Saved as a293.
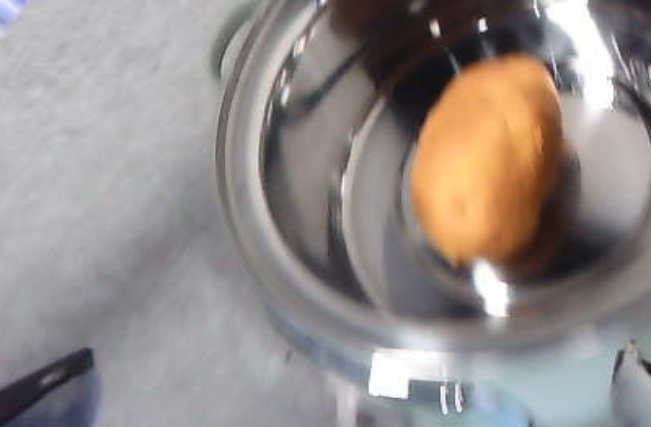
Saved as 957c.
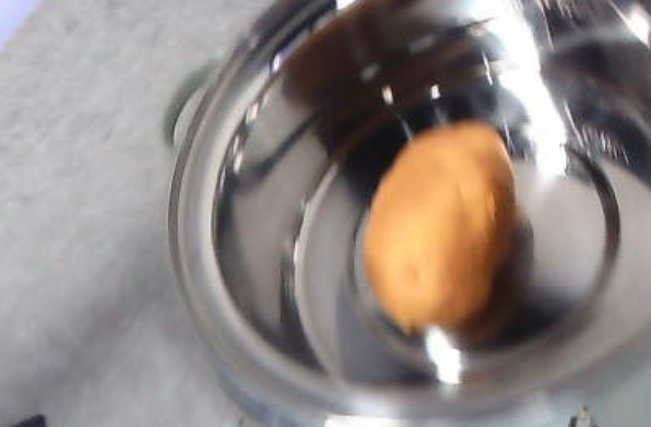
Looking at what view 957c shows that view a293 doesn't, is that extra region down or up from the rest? Up.
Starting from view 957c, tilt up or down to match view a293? Down.
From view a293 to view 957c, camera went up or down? Up.
